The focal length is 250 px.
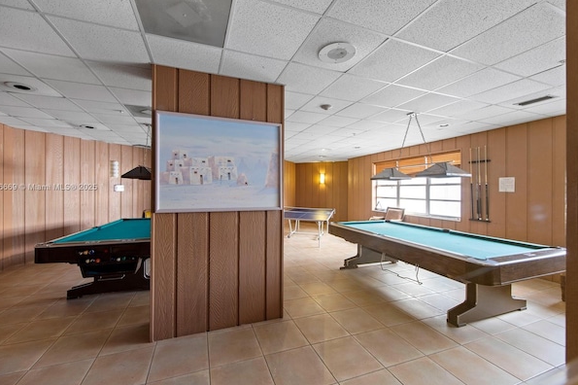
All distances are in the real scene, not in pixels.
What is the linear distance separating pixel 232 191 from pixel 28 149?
4.73 m

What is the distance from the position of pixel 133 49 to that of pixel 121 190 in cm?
488

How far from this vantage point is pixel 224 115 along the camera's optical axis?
2.50 meters

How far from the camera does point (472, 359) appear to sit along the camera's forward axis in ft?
7.09

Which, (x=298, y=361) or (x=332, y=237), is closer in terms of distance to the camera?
(x=298, y=361)

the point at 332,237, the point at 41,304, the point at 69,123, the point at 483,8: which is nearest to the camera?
the point at 483,8

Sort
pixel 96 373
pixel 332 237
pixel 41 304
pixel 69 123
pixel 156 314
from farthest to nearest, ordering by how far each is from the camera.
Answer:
pixel 332 237
pixel 69 123
pixel 41 304
pixel 156 314
pixel 96 373

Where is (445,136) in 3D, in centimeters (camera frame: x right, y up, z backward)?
(321, 116, -524)

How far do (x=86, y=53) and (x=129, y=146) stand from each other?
15.3 ft

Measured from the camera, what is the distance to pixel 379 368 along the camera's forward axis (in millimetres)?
2033

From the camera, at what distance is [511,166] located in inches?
173

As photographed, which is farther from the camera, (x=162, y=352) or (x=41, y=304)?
(x=41, y=304)

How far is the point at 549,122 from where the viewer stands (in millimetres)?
3900

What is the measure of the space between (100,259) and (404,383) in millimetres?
3253

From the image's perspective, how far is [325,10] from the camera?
5.37 ft

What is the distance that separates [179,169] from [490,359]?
315 centimetres

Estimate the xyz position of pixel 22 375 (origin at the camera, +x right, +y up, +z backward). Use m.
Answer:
(-2.01, -1.38, -1.89)

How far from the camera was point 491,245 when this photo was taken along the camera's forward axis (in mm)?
3197

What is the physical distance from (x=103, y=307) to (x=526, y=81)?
5263mm

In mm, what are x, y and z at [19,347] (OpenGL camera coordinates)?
(-2365, -1358, -2200)

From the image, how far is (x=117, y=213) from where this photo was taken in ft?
19.9

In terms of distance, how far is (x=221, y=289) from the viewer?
8.31 feet
